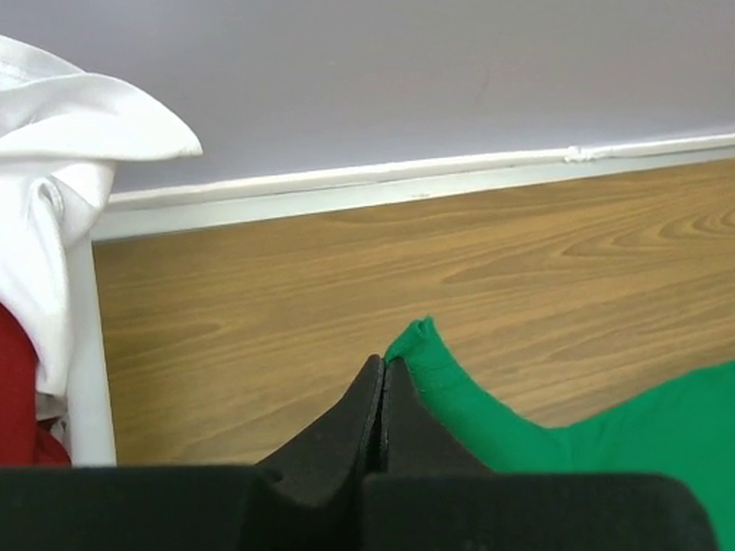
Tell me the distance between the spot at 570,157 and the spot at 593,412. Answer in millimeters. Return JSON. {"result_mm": 220}
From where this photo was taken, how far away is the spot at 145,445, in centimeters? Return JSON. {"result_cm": 31.1}
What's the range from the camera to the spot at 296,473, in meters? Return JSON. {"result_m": 0.076}
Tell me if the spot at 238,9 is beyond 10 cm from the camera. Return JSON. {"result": true}
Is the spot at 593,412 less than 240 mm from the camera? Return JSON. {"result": false}
